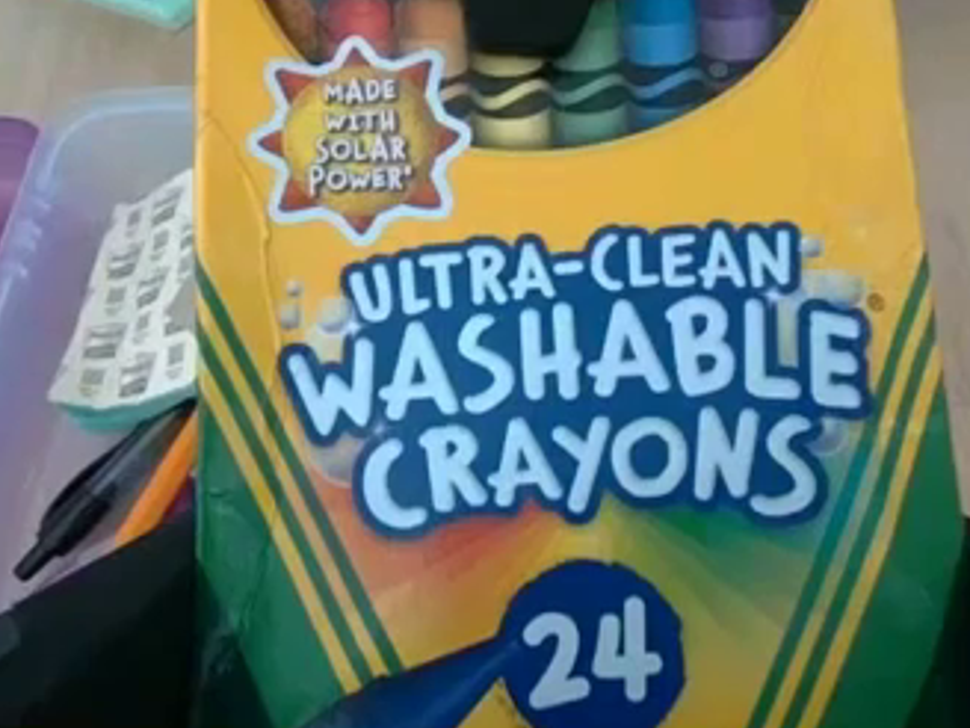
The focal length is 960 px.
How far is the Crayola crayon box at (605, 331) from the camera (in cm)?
9.0
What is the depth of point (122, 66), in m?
0.351
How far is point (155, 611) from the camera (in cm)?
7.8
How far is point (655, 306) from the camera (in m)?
0.089
